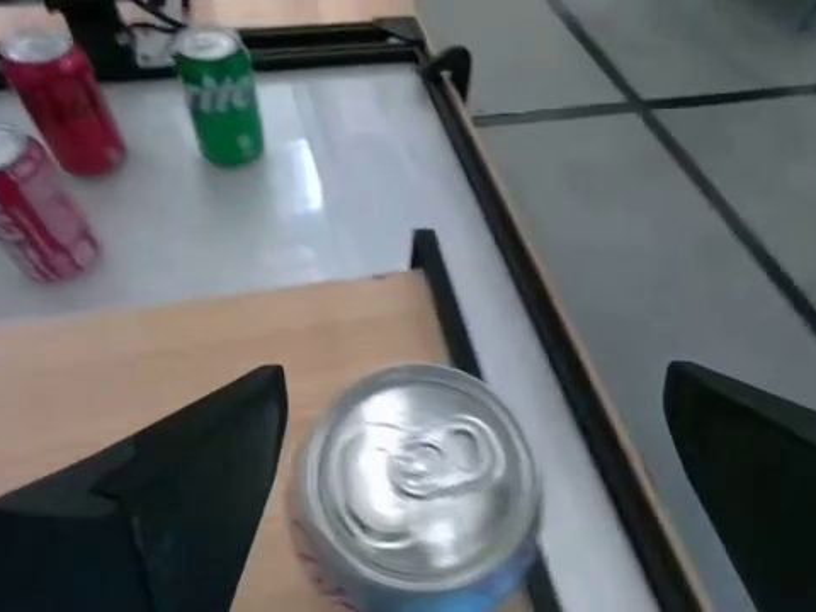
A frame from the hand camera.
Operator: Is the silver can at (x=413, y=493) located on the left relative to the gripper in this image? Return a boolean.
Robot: true
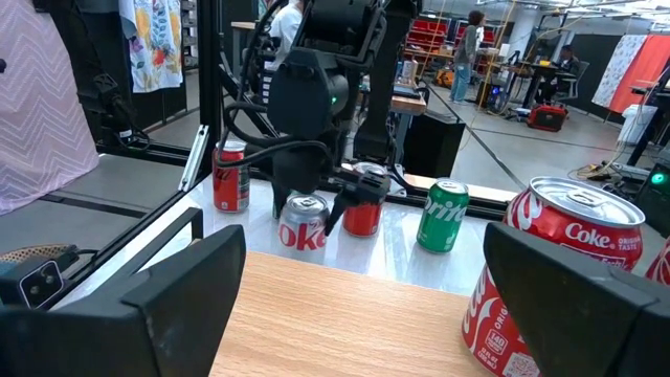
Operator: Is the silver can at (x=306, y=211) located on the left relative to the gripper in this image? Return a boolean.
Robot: true
